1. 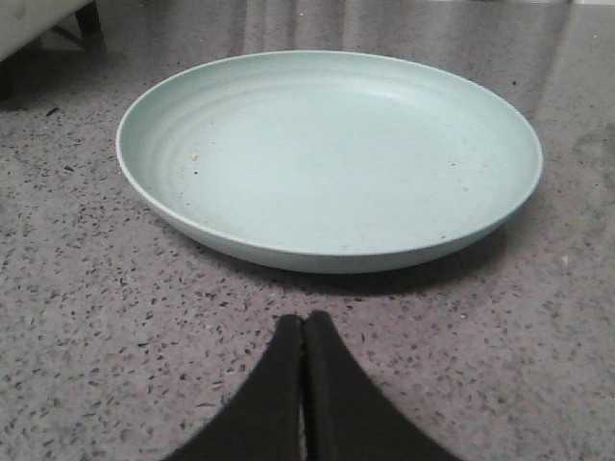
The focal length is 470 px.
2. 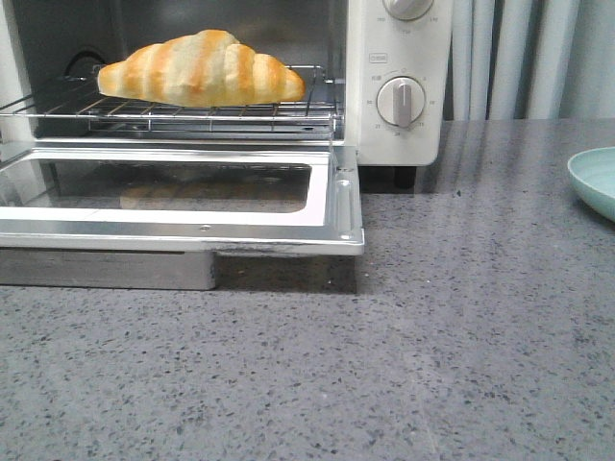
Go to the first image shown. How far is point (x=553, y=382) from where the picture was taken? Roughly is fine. 16cm
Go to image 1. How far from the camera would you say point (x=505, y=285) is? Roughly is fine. 19cm
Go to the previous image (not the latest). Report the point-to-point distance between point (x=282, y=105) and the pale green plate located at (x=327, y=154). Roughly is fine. 6cm
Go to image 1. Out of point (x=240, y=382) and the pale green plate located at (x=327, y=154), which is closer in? Point (x=240, y=382)
